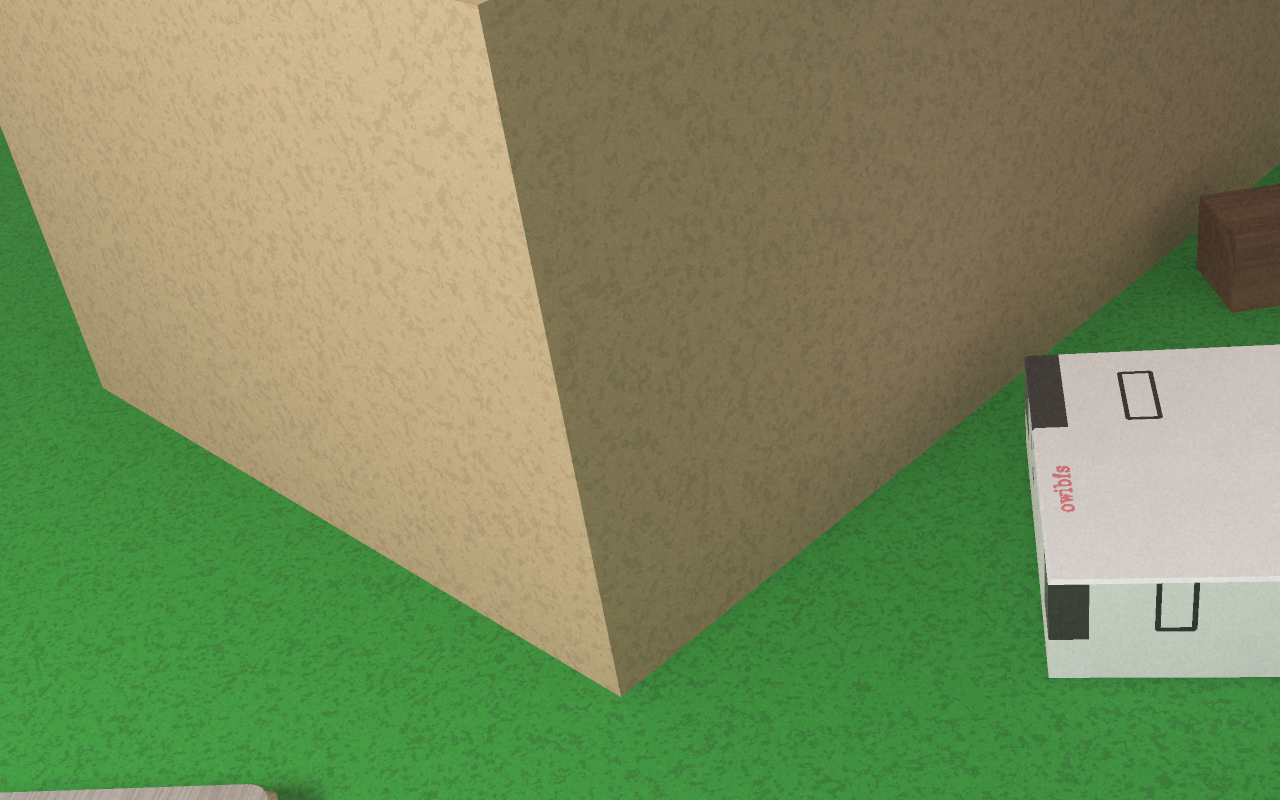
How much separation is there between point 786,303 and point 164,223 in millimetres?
180

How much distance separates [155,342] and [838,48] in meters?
0.240

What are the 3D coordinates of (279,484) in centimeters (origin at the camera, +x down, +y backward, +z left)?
(2.5, -46.2, 10.8)

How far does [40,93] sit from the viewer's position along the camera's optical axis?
45.0cm

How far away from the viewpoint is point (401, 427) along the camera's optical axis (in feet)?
1.261

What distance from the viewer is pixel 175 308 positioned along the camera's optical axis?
1.490ft

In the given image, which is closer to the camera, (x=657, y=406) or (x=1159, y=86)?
(x=657, y=406)

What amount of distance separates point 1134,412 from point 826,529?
8.4cm

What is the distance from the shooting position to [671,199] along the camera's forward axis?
0.331 metres

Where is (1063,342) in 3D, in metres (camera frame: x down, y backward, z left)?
(-0.018, -0.472, -0.129)

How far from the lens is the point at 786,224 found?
1.184 feet

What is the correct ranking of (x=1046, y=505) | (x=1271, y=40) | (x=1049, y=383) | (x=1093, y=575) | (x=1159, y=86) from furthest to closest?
1. (x=1271, y=40)
2. (x=1159, y=86)
3. (x=1049, y=383)
4. (x=1046, y=505)
5. (x=1093, y=575)

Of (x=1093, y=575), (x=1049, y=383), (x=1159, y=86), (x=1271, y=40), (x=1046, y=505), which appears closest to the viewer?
(x=1093, y=575)

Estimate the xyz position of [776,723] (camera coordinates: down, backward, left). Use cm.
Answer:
(7.4, -35.4, -3.1)

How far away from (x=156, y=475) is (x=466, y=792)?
187mm

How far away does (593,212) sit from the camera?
0.315 meters

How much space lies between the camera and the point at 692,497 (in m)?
0.366

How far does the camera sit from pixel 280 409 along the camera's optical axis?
0.434m

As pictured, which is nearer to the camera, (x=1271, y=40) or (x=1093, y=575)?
(x=1093, y=575)

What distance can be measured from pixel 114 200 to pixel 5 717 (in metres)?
0.149

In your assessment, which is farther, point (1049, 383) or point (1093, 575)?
point (1049, 383)

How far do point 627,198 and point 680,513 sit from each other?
0.082m

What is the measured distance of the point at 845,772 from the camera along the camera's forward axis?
1.110 ft
